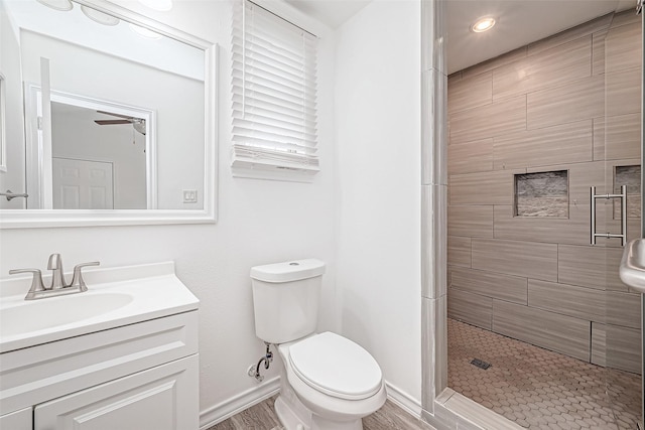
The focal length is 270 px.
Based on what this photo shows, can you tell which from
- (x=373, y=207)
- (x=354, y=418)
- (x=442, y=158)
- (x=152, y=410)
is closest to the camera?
(x=152, y=410)

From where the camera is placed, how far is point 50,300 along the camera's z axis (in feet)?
3.19

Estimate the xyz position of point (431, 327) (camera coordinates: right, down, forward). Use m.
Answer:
(0.57, 0.59, 1.40)

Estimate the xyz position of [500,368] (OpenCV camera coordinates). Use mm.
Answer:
(1225, 1055, 1861)

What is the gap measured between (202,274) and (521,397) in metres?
1.94

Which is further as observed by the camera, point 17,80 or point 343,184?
point 343,184

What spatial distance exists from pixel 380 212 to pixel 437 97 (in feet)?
2.31

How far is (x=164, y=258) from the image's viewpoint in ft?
4.30

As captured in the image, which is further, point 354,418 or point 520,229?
point 520,229

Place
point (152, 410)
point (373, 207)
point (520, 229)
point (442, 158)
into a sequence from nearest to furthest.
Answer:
point (152, 410) → point (442, 158) → point (373, 207) → point (520, 229)

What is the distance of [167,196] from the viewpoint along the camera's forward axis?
1354 mm

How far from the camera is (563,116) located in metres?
1.97

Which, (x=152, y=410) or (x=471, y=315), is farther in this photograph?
(x=471, y=315)

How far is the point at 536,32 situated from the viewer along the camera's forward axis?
6.53 feet

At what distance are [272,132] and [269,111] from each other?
0.41 feet

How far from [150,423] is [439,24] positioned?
2079mm

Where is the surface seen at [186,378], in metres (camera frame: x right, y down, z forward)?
(-0.46, 0.56, 0.92)

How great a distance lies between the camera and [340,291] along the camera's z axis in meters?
1.97

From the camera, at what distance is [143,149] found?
131cm

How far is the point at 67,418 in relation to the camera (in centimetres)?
74

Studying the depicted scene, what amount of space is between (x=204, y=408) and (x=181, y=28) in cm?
195

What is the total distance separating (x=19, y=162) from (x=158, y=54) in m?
0.75

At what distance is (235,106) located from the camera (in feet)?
4.96
